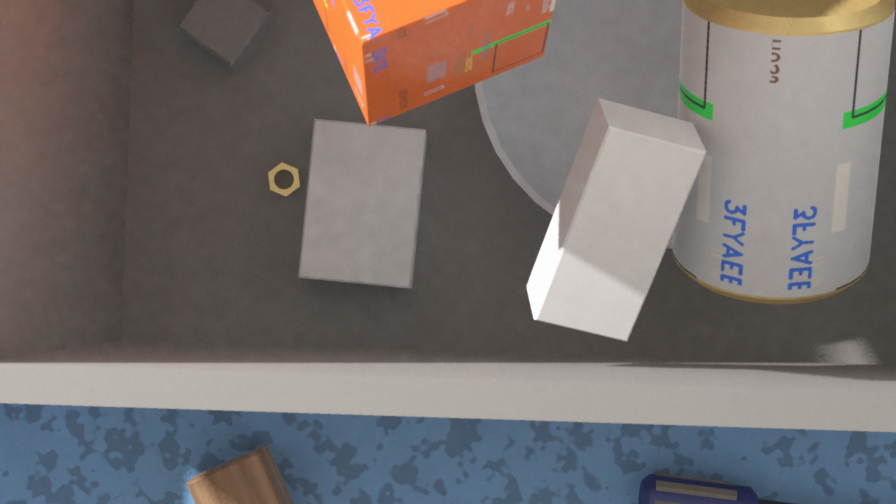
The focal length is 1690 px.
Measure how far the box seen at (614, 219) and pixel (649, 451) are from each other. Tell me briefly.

Looks like 17.1 centimeters.

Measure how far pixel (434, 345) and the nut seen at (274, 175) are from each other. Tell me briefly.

Looks like 10.1 centimeters.

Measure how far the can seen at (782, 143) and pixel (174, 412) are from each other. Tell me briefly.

Looks like 29.6 centimeters.

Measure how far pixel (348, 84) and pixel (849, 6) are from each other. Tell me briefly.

Looks like 23.7 centimeters.

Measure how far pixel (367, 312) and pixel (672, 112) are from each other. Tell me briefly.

Looks like 15.7 centimeters.

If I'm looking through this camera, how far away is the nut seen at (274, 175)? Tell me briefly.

About 72.2 centimeters from the camera.

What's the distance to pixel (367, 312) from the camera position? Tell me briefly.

Close to 72.8 centimeters.

